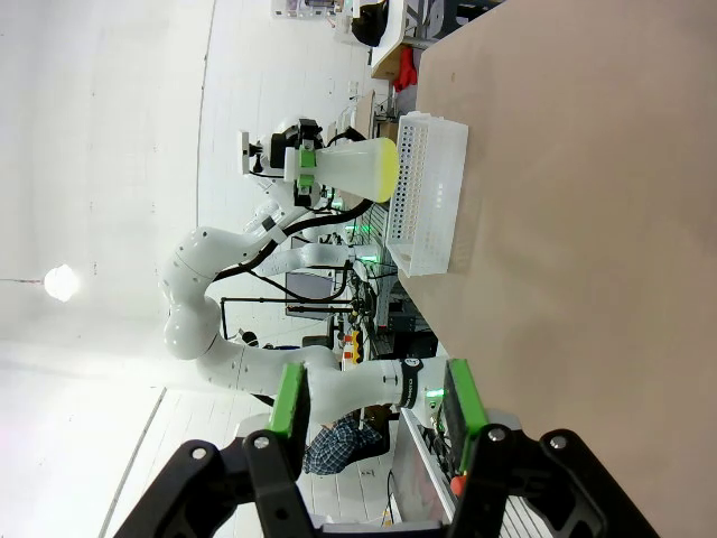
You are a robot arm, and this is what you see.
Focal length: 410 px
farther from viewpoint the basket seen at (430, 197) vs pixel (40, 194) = Pixel (40, 194)
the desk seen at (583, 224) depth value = 0.36 m
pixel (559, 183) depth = 0.40 m
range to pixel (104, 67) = 3.29 m
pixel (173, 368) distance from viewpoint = 3.87 m
